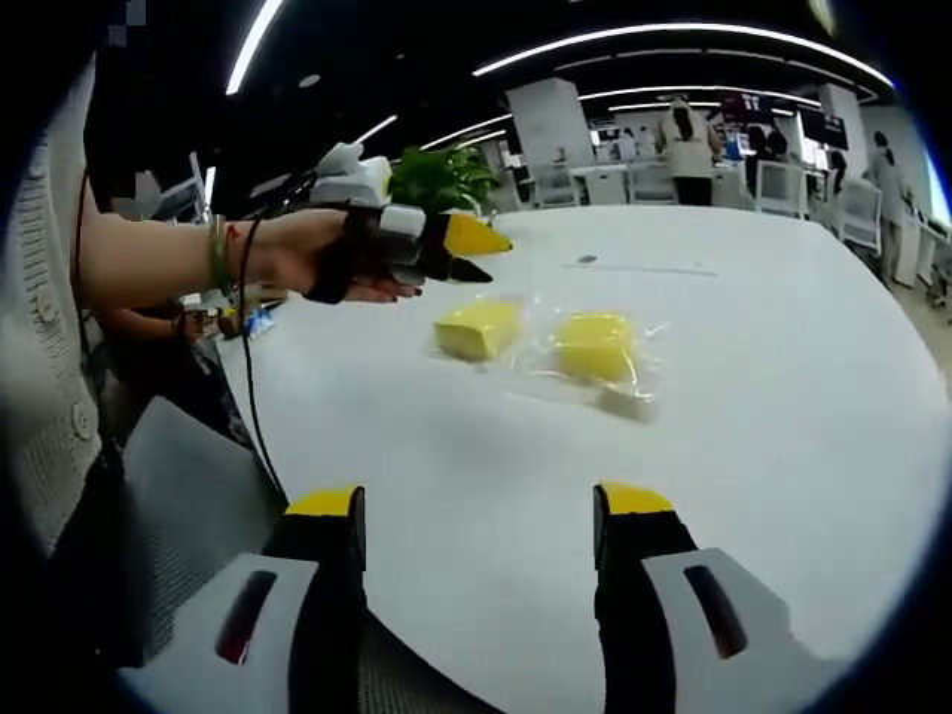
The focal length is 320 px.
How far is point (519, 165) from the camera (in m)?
4.750
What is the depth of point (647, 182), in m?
2.366
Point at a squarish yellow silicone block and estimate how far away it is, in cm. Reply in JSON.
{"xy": [478, 330], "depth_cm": 35.8}
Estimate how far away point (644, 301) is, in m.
0.381
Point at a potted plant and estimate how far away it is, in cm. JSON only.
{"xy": [444, 179], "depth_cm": 72.1}
